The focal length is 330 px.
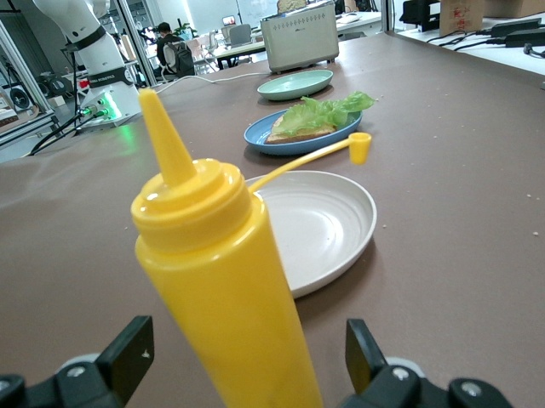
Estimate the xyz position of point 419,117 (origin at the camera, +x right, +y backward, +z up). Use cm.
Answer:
(23.0, -52.0, 13.9)

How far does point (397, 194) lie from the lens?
348 mm

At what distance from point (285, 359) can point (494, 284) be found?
17.6 cm

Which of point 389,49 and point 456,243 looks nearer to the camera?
point 456,243

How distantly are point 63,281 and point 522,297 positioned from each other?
40.2 centimetres

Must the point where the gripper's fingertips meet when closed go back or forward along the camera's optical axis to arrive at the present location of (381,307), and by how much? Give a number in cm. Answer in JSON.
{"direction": "forward", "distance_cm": 6.6}

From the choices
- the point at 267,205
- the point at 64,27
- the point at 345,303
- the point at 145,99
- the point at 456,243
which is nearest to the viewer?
the point at 145,99

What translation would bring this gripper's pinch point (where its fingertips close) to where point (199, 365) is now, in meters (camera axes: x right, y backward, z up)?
(-0.040, -0.057, -0.049)

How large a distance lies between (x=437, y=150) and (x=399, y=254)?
0.686ft

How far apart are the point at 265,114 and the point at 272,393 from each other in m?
0.665

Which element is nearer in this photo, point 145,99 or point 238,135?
point 145,99

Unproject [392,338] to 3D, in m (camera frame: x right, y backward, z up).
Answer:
(0.075, -0.208, -0.085)

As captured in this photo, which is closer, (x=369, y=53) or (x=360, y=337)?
(x=360, y=337)

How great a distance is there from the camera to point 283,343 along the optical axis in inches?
4.98

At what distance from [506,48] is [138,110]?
1031 mm

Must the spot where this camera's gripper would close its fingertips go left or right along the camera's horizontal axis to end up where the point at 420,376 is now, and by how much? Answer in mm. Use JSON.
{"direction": "right", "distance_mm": 57}

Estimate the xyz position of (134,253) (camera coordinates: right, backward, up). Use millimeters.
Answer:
(-153, -357, -53)

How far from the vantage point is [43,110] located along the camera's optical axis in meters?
1.833

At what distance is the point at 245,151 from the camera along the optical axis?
1.828 ft

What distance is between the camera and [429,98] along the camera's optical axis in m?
0.589

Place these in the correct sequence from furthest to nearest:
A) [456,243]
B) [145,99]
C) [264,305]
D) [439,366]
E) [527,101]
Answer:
[527,101], [456,243], [439,366], [264,305], [145,99]

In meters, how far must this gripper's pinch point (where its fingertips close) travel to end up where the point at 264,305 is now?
0.057

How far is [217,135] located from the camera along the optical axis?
2.199 feet

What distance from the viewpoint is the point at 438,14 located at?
3.890 ft

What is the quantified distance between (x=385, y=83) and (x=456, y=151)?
0.392 m

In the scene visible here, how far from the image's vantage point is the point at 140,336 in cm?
13.6

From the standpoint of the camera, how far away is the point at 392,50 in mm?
1071
